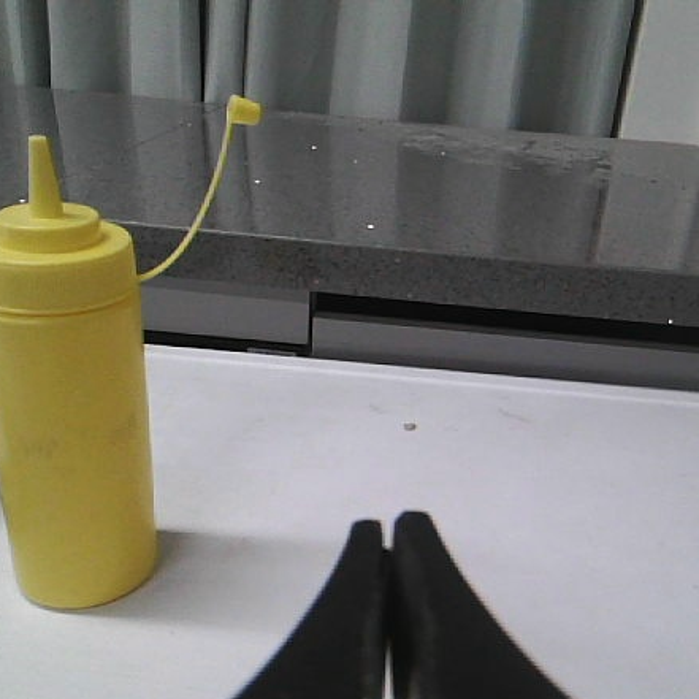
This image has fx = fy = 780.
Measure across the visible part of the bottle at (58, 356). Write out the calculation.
True size ≈ 19.9 cm
Edge pixels: (38, 136), (82, 606)
Size in pixels = √((82 − 38)² + (606 − 136)²) = 472 px
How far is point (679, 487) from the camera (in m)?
0.478
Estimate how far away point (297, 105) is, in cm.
115.4
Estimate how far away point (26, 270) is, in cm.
28.2
